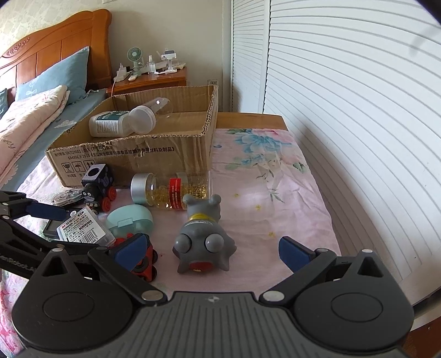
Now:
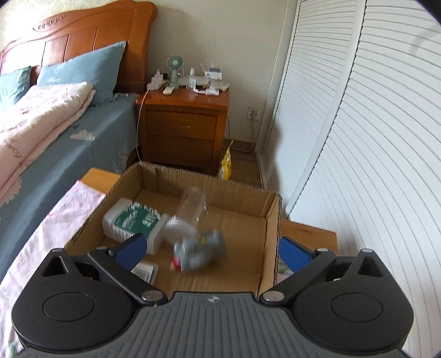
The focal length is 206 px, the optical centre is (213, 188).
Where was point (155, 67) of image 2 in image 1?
[118, 62]
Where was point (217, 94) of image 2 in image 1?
[175, 71]
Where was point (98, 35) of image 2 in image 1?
[63, 47]
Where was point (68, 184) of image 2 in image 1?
hidden
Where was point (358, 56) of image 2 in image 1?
[273, 0]
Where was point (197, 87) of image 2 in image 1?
[157, 70]
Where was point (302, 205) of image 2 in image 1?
hidden
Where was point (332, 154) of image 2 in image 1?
[274, 79]
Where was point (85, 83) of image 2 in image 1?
[60, 85]
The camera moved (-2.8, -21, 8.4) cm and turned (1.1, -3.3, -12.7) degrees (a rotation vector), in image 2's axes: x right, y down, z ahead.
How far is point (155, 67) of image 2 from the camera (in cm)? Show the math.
Match in image 1: (118, 62)
Lens distortion: too large to triangulate
Estimated depth: about 112.6 cm
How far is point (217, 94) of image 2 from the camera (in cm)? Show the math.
Match in image 1: (175, 71)
Lens distortion: too large to triangulate
Estimated depth: about 104.5 cm
